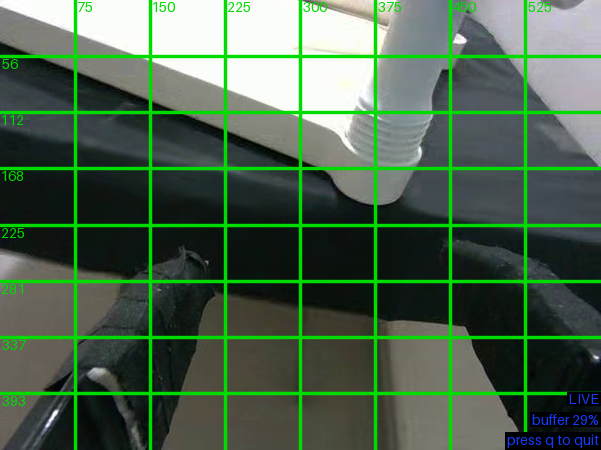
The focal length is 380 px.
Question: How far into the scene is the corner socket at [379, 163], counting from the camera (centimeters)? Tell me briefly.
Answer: Roughly 25.8 centimetres from the viewpoint.

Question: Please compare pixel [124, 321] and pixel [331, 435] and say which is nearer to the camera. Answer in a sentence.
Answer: It looks like pixel [124, 321] is nearer.

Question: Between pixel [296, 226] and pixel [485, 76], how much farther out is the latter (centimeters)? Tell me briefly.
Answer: 34.6 centimetres farther.

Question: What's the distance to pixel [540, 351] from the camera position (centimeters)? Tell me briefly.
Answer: Close to 6.8 centimetres.

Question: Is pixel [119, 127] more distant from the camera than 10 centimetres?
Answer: yes

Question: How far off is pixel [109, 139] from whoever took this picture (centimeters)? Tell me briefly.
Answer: Estimated at 28.0 centimetres.

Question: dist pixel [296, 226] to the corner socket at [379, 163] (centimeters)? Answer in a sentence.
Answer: It's about 7.5 centimetres.

